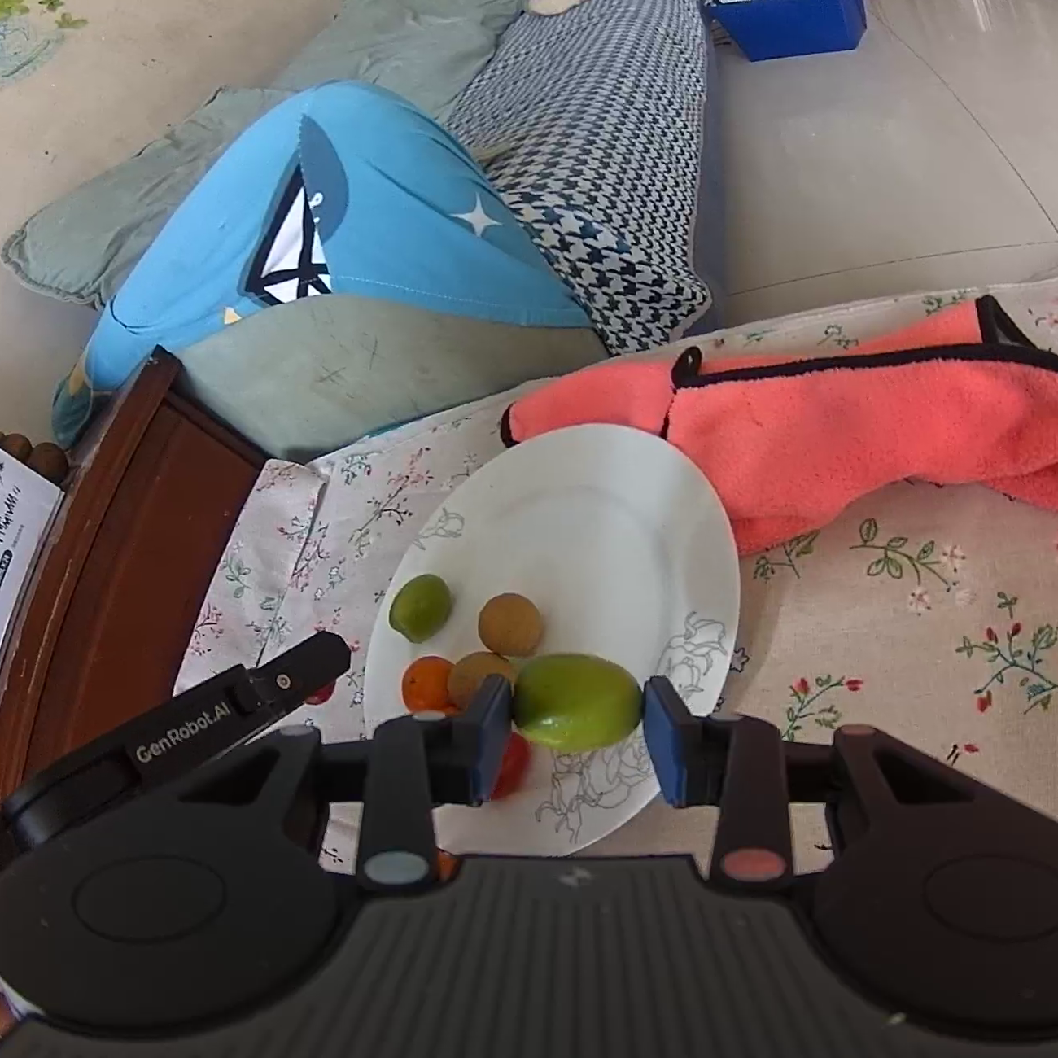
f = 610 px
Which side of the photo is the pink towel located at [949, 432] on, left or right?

Right

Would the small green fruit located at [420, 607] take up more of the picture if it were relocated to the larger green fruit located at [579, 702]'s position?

Yes

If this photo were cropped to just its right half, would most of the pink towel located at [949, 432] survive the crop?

Yes

